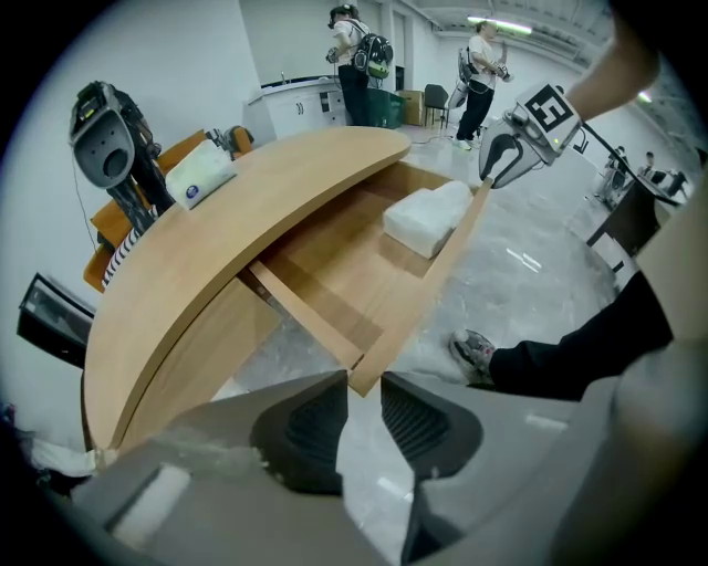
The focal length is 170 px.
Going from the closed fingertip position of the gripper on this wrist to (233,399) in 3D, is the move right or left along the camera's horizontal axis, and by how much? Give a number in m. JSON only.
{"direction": "left", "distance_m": 0.064}

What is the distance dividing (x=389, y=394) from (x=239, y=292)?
0.173 metres

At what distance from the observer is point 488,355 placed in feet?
1.261

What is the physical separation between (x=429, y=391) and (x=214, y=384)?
0.283 m

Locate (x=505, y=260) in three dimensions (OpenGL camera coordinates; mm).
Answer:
(693, 128, -638)

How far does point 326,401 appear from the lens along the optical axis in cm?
7.8

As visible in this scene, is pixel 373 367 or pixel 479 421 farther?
pixel 373 367

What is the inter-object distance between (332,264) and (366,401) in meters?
0.413

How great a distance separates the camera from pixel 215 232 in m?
0.167

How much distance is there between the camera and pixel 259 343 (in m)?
0.223

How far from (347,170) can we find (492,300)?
2.202 ft

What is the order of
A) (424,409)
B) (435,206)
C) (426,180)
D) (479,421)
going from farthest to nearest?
1. (426,180)
2. (435,206)
3. (424,409)
4. (479,421)

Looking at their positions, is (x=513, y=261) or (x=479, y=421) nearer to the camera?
(x=479, y=421)

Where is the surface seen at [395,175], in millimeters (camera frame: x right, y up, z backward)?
(78, 236, -308)

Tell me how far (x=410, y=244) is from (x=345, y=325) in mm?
140

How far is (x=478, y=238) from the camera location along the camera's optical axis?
0.718m

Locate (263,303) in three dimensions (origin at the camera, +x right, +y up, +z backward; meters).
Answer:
(-0.119, -0.020, -0.195)

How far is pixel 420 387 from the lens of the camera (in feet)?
0.252

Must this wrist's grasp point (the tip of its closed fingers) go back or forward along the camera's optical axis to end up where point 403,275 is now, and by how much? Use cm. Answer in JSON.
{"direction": "forward", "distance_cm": 9.9}

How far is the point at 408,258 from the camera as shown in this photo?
0.222 m

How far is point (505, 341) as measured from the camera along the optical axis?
46.7 centimetres

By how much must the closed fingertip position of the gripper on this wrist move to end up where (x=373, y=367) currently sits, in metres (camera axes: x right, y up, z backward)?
(0.002, -0.002, 0.001)

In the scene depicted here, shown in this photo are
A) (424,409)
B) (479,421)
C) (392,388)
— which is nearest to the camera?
(479,421)

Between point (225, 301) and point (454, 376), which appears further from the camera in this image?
point (454, 376)

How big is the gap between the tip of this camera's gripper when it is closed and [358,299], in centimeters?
9.8

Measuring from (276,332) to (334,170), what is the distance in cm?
54.3

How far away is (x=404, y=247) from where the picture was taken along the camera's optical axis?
0.233 m
